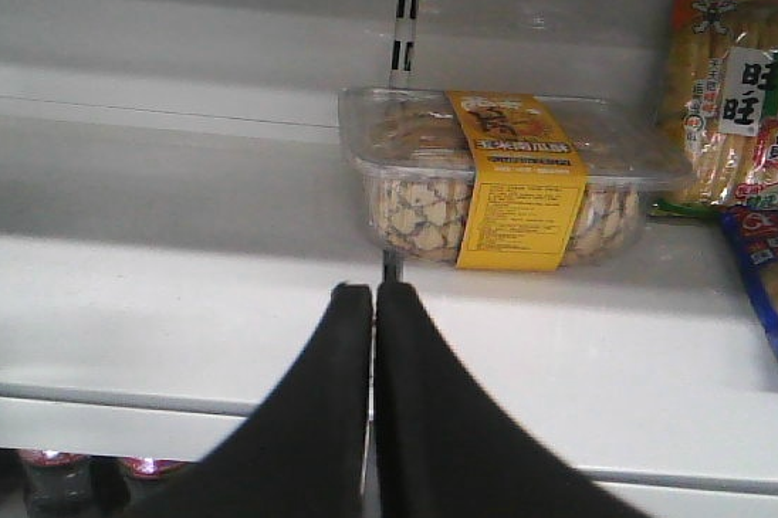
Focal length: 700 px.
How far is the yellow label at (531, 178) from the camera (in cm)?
43.5
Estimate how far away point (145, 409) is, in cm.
36.2
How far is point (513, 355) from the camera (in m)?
0.41
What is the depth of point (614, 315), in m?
0.45
